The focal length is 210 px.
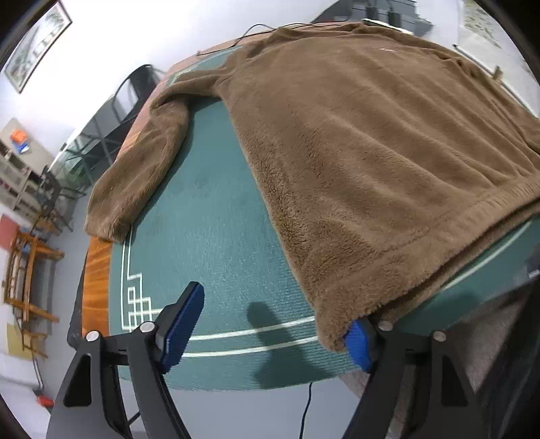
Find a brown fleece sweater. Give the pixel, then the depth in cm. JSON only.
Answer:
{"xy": [371, 142], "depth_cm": 14.9}

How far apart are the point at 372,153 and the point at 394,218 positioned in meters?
0.061

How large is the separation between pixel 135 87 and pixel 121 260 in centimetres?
218.5

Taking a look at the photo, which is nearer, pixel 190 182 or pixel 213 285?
pixel 213 285

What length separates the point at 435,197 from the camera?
11.3cm

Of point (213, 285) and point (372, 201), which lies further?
point (213, 285)

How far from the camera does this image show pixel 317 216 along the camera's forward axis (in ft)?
0.449

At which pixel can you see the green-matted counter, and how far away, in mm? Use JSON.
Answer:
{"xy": [209, 236], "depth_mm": 186}

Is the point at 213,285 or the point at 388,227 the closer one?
the point at 388,227

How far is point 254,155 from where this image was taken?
0.184 metres

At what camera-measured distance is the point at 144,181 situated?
224 millimetres

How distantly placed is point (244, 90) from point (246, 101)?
0.032 metres

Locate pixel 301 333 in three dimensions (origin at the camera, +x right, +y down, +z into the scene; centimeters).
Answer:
(2.5, 7.3, 13.2)

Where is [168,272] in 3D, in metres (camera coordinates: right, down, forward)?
(-0.094, 0.041, 0.181)

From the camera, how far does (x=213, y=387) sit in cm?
12.5

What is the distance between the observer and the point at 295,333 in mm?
133

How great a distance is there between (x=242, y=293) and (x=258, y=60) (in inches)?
14.46

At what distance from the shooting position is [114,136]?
1.681 metres

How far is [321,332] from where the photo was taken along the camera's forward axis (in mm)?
96
